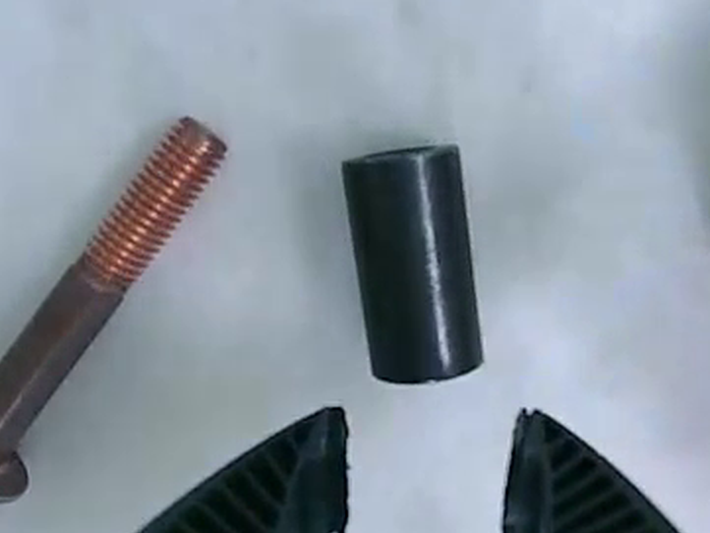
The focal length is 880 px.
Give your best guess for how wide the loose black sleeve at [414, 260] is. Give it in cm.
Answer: ~1.9cm.
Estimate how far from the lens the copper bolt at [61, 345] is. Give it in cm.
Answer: ~15.2cm.
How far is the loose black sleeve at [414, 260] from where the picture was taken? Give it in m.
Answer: ~0.143m.
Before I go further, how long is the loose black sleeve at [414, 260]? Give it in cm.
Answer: ~3.8cm.
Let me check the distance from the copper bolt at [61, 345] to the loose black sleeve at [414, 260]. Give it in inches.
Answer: ~2.5in.
